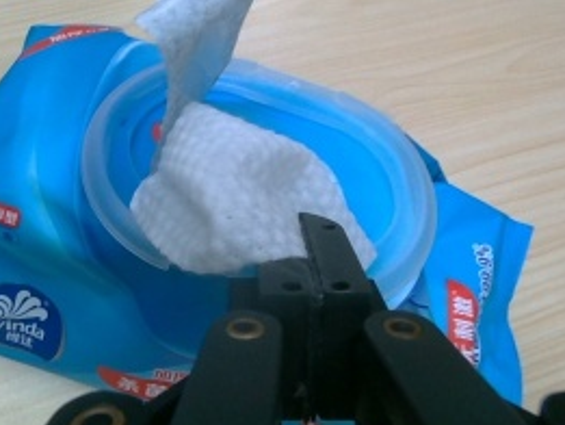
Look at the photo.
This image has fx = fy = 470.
Input: I need the actual distance from the wipes pack at (37,289) to the blue wet-wipe pack at (9,278), not the on-screen one. Measure in cm.
Output: 1.0 cm
Input: Camera-to-wipes pack at (37,289) range? Measure in cm.
Output: 14.3 cm
Input: Work out how far the blue wet-wipe pack at (9,278) is from the camera's viewpoint. Measure in cm.
Output: 14.2 cm
